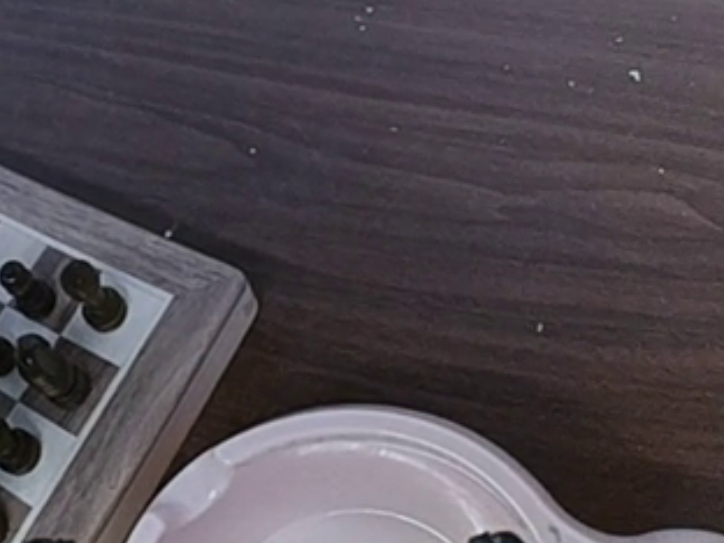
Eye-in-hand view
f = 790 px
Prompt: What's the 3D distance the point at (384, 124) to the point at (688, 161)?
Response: approx. 5.4 inches

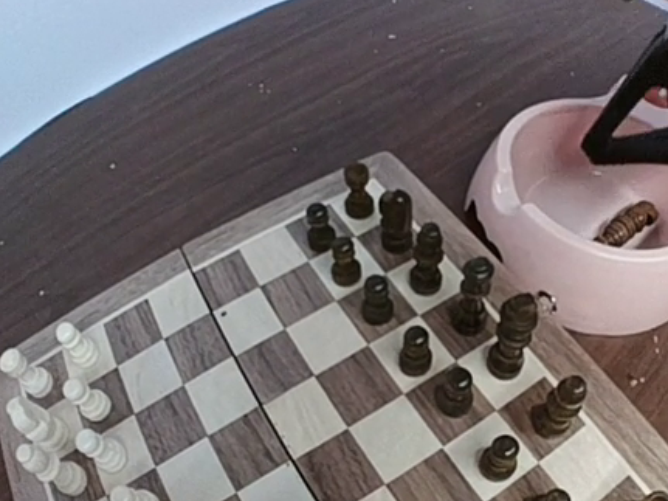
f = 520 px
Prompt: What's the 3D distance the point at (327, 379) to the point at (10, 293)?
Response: approx. 10.1 inches

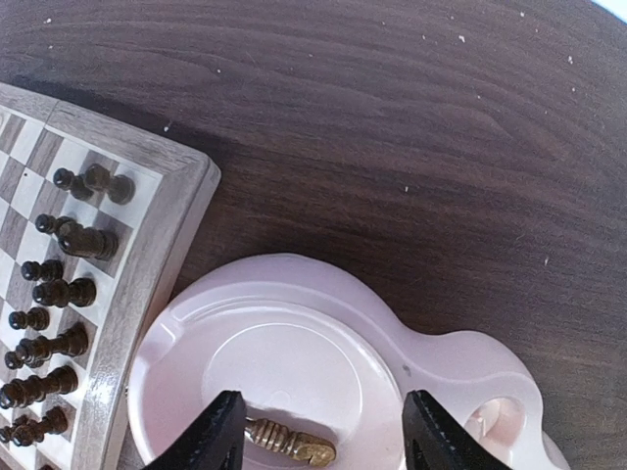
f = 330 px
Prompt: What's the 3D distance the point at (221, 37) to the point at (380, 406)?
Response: approx. 10.4 inches

